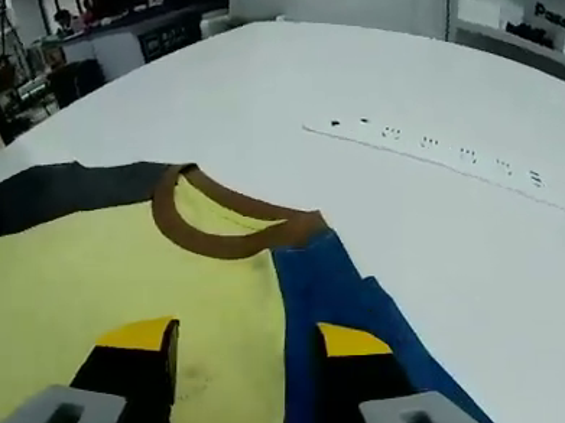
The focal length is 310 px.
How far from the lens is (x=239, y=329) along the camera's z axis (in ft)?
0.612

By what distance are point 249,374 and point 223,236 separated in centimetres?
11.6

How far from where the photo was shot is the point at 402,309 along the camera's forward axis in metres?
0.189

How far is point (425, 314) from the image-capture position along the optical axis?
183mm

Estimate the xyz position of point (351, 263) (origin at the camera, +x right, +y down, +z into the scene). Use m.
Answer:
(0.050, 0.038, 0.214)

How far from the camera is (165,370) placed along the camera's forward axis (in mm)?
73

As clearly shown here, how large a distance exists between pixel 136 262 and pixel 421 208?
24.7cm

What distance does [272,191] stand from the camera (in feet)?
0.942

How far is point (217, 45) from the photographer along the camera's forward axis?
30.02 inches

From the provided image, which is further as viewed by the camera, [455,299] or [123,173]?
[123,173]

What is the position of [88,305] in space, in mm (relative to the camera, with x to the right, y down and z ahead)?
(-151, 80, 201)

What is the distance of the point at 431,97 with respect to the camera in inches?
15.25

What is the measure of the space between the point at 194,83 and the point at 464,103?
48.5 centimetres

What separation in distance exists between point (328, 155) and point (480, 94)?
0.306m

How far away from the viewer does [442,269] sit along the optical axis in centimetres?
20.5

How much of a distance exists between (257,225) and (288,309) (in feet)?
0.264

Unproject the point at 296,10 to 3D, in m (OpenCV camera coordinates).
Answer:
(0.076, -0.709, 0.918)

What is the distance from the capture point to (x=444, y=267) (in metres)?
0.205

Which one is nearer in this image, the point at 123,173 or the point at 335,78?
the point at 123,173

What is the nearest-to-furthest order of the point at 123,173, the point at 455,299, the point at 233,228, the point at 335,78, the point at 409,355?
the point at 409,355, the point at 455,299, the point at 233,228, the point at 123,173, the point at 335,78

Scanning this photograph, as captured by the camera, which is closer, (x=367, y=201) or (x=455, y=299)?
(x=455, y=299)

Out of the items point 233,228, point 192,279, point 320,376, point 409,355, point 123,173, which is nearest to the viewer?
point 320,376

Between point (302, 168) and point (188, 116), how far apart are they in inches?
9.00
